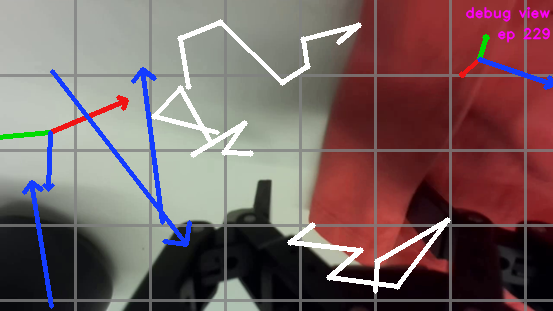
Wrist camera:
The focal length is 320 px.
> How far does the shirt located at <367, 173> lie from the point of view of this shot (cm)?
16.1
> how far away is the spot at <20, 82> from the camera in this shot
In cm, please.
17.1
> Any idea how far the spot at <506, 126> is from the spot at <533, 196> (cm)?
3.7
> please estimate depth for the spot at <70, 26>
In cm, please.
15.4
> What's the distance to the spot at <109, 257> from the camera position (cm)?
24.2
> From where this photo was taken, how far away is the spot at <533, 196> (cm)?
14.5
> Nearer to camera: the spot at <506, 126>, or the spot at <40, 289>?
spot at <506, 126>
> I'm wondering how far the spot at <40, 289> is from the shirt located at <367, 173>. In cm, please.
20.1
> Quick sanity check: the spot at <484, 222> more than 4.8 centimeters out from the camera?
Yes
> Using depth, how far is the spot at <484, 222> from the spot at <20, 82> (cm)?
23.1
